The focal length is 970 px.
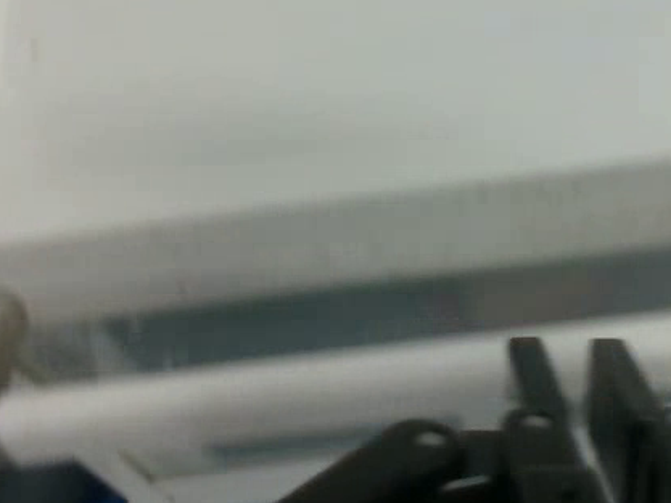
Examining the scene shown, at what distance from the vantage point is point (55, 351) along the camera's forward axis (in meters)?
0.35

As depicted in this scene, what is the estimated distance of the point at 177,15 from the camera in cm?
32.5

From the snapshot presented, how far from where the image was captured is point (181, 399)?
11.13 inches

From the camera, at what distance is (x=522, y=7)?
30.3 centimetres

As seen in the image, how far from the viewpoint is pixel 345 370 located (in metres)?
0.28

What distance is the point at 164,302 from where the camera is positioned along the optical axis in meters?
0.32

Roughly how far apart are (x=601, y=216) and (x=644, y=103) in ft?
0.12

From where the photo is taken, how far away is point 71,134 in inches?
12.27

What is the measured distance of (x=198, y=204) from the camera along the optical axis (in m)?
0.29

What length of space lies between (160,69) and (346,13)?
0.06 m

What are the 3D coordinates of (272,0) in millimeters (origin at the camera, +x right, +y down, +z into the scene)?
(-21, -83, 321)

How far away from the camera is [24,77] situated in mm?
324

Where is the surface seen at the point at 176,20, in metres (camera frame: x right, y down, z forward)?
(-0.052, -0.077, 0.324)

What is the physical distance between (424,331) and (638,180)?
10.2 cm

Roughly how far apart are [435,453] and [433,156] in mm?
165

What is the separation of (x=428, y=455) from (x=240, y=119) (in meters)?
0.19

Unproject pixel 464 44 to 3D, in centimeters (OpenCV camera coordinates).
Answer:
(4.0, -6.5, 30.1)

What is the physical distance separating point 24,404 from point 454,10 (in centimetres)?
17.6
